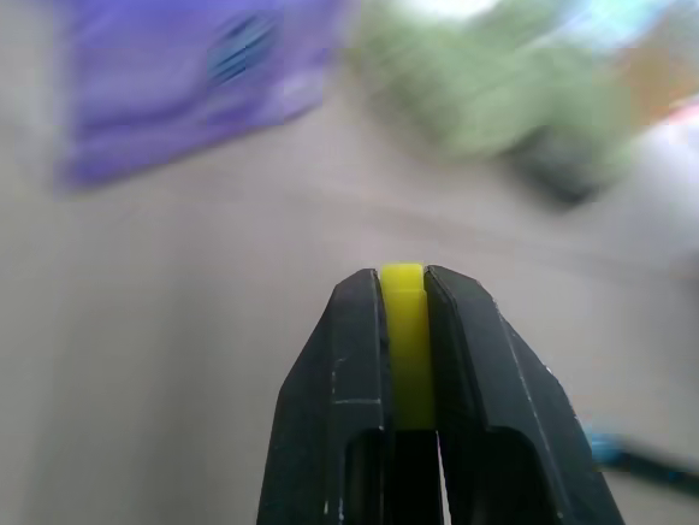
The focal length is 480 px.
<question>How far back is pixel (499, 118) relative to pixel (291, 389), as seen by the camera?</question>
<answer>0.144 meters, approximately.</answer>
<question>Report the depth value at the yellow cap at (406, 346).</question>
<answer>About 0.078 meters from the camera.</answer>
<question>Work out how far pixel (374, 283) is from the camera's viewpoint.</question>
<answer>It's roughly 0.083 meters from the lens.</answer>
